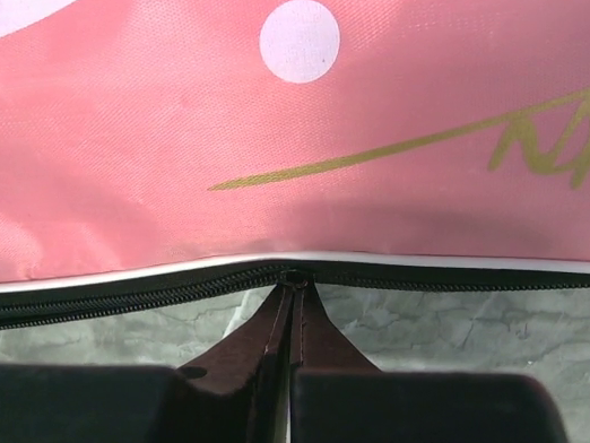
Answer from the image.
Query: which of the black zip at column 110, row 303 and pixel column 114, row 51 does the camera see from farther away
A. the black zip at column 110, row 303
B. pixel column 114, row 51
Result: A
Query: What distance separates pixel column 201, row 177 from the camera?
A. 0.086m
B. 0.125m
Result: B
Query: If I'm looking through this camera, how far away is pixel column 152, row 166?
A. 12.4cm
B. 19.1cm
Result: A
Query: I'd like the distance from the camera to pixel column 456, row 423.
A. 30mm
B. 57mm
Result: A
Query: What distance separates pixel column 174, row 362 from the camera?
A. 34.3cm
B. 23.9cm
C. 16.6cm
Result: C
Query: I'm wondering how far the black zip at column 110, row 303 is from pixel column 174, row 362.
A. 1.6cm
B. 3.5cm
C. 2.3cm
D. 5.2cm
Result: B
